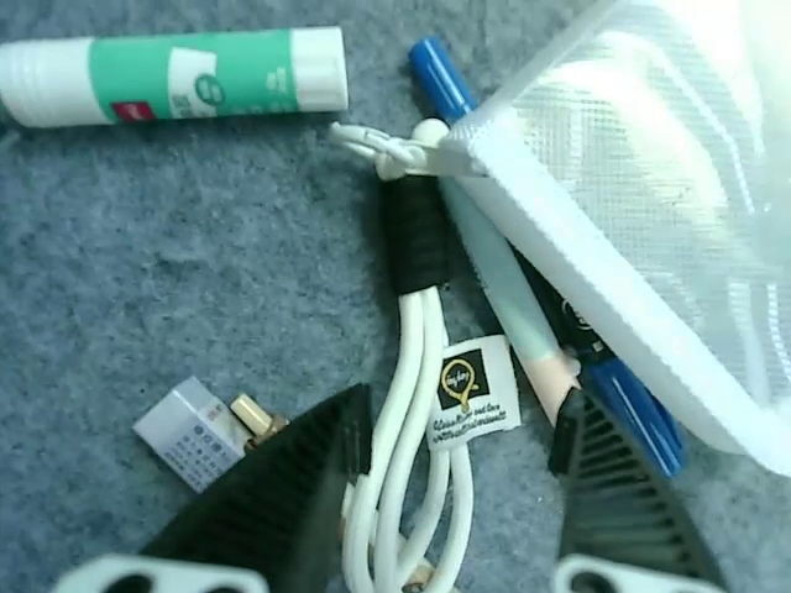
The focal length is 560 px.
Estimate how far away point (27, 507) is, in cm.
15.3
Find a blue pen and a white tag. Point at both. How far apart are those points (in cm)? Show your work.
Blue pen: at (606, 373), depth ~ 16.0 cm
White tag: at (476, 402), depth ~ 15.2 cm
Difference in the image plane ~ 3.9 cm
Depth difference = 16.0 - 15.2 = 0.8 cm
Straight-line distance = sqrt(difference in the image plane**2 + depth difference**2) = sqrt(3.9**2 + 0.8**2) = 4.0 cm
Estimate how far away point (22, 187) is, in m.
0.146
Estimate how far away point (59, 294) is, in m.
0.149
